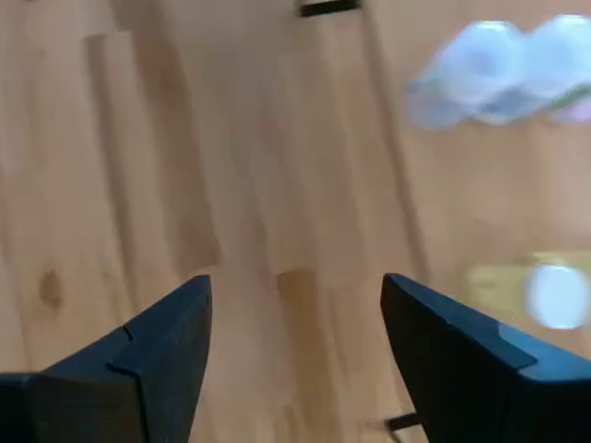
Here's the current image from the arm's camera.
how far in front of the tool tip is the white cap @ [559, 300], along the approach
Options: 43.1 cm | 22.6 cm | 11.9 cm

22.6 cm

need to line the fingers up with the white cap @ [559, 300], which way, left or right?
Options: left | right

right

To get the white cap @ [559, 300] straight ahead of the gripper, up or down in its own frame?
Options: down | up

down

